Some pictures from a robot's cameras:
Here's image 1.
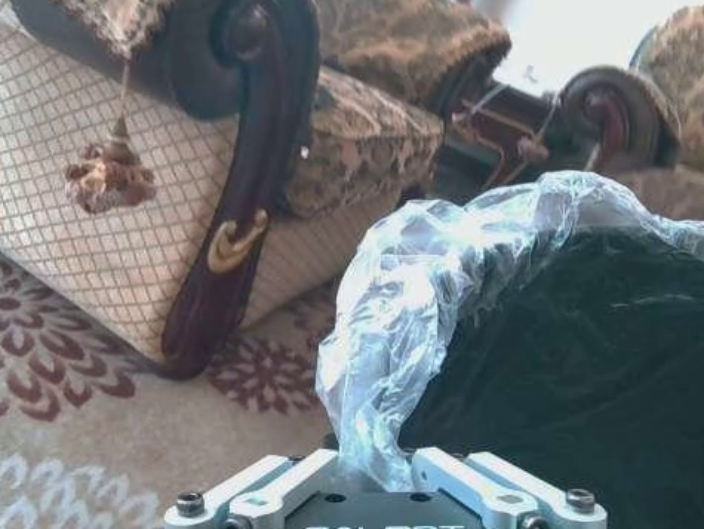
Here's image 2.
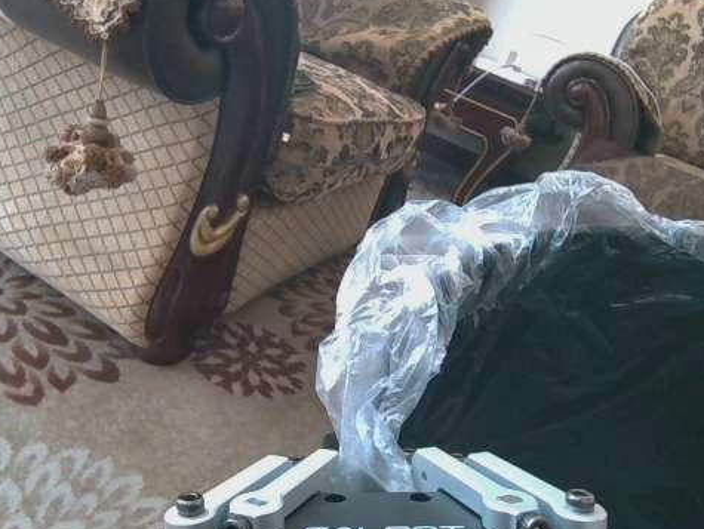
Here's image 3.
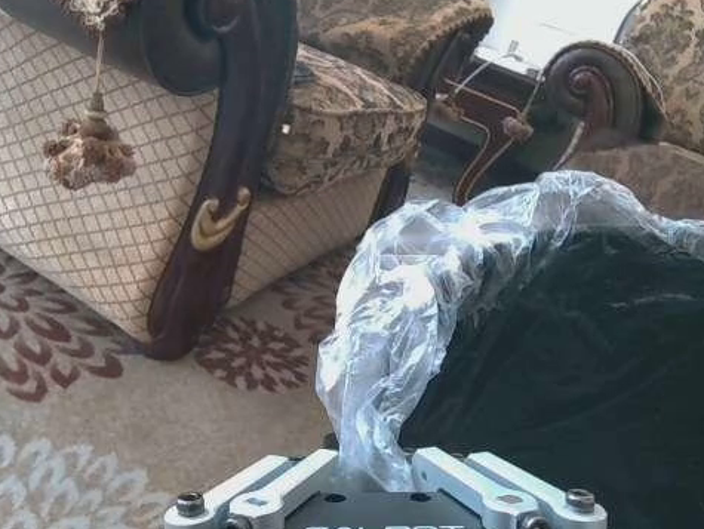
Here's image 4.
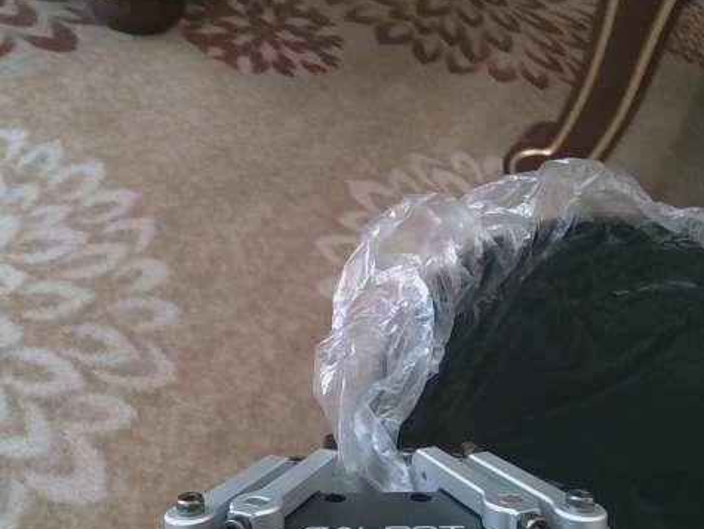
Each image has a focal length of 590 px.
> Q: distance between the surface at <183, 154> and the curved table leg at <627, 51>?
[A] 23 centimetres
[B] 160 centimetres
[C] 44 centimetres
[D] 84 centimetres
[C]
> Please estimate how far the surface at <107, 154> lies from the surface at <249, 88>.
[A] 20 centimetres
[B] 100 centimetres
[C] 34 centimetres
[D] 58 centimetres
[A]
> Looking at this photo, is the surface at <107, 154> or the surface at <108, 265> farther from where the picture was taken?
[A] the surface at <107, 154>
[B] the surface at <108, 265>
[A]
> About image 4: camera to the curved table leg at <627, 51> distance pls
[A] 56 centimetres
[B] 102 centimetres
[A]
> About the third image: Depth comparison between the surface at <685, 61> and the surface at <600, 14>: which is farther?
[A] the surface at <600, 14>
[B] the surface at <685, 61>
[A]
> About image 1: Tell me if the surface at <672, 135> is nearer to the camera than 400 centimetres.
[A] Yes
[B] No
[A]
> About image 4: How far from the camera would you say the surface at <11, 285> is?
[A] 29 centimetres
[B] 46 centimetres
[B]
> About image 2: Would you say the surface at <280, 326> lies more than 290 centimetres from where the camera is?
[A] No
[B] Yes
[A]
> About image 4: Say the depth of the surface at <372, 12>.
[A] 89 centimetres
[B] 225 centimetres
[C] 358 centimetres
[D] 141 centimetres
[A]
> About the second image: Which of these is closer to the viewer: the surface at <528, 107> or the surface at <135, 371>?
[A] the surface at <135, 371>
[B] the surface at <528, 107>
[A]
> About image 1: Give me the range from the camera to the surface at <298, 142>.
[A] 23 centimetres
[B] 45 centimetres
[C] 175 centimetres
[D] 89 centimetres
[D]
